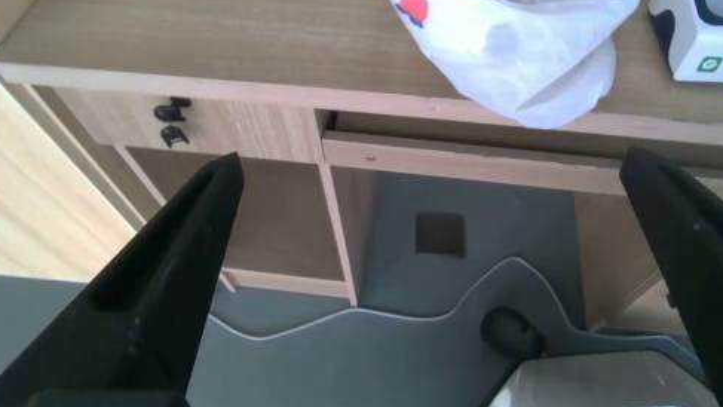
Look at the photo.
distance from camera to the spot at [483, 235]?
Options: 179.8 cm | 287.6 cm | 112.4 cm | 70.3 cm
112.4 cm
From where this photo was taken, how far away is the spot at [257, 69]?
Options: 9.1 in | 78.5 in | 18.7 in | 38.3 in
18.7 in
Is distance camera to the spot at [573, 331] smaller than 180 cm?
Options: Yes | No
Yes
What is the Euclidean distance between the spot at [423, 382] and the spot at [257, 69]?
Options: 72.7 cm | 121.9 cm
72.7 cm
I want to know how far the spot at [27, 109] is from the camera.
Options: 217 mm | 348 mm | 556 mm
556 mm
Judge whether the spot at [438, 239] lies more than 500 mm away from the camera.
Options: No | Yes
Yes
